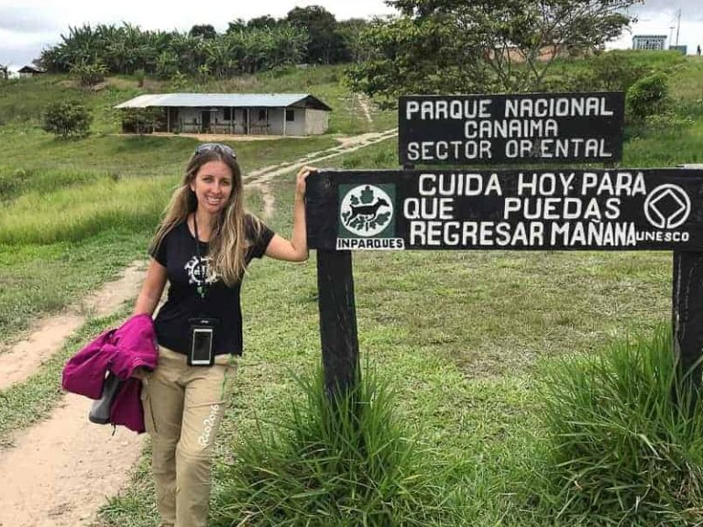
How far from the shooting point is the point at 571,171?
295 centimetres

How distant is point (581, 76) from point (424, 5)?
630cm

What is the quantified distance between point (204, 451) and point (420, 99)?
1.65 metres

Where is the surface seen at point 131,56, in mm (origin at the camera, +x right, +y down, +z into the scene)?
(-18827, -17729, 63056)

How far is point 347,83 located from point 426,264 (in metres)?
16.7

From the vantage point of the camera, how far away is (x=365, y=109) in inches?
1749

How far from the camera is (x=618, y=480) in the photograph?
9.76 ft

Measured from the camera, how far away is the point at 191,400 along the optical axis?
266 cm

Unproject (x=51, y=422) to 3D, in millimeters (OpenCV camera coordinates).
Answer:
(-1884, 1003, 4613)

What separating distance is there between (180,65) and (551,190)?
204ft

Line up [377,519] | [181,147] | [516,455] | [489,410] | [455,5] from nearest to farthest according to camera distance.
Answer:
1. [377,519]
2. [516,455]
3. [489,410]
4. [455,5]
5. [181,147]

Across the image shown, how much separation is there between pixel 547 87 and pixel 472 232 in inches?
860

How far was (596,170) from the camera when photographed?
293 cm

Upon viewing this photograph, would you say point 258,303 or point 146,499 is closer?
point 146,499

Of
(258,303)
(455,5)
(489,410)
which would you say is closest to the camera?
(489,410)

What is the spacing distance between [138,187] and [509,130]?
1397 cm

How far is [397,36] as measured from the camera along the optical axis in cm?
2082

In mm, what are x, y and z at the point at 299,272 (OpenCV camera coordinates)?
(-636, 111, 8976)

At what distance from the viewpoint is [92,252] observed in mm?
10924

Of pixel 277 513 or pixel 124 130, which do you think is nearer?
pixel 277 513

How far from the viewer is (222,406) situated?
106 inches

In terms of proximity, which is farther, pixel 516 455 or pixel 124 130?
pixel 124 130

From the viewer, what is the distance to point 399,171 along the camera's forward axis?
301 centimetres
